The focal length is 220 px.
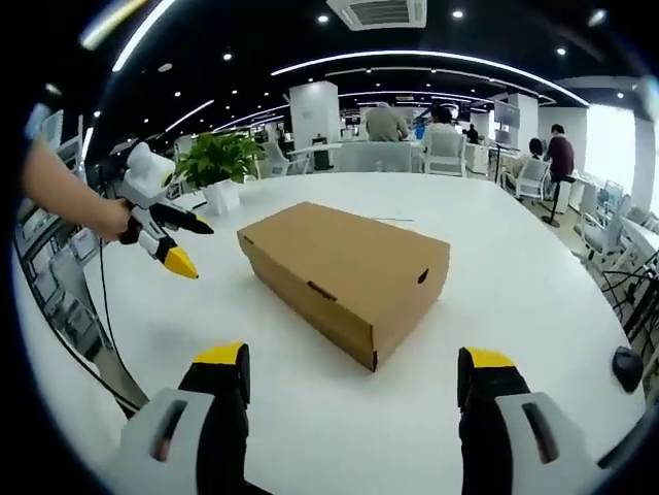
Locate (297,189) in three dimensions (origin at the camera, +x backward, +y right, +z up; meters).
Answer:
(-0.930, -0.224, 0.283)

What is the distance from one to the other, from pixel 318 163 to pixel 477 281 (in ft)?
15.765

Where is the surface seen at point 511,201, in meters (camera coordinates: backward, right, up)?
(-0.660, 0.647, 0.200)

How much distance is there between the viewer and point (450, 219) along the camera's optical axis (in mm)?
537

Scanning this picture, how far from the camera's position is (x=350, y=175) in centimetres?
107.6

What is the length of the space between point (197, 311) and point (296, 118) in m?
5.780

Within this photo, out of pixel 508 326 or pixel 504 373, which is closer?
pixel 504 373

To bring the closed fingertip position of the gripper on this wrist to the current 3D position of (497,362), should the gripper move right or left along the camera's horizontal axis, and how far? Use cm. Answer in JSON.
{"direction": "right", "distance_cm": 6.1}

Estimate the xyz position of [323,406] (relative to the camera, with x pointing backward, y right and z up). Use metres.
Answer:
(-0.180, -0.024, -0.157)

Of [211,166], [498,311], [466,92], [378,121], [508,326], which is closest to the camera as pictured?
[508,326]

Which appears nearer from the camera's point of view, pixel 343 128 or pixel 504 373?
pixel 504 373

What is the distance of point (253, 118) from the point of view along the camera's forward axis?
5.527m

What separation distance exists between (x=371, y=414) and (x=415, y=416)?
0.044 m

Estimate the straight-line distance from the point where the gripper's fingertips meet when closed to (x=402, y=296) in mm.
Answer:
70

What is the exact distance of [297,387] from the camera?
0.201m

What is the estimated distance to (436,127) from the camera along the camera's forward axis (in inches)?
80.33

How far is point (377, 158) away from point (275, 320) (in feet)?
4.101

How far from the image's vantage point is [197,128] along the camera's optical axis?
190.39 inches

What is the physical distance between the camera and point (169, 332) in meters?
0.259

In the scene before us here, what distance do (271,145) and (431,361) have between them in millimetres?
2854

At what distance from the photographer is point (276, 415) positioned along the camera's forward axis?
170 millimetres

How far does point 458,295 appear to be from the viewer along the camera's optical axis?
0.977 ft

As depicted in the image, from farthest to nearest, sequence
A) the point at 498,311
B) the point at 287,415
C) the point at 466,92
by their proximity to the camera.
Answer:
1. the point at 466,92
2. the point at 498,311
3. the point at 287,415

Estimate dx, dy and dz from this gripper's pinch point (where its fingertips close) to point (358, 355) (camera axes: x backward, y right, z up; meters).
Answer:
(-0.085, 0.001, -0.054)

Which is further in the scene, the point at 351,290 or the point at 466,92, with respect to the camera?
the point at 466,92

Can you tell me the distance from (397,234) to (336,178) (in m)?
0.838

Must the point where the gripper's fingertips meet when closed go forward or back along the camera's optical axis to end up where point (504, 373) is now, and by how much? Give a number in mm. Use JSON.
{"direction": "back", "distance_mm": 61}
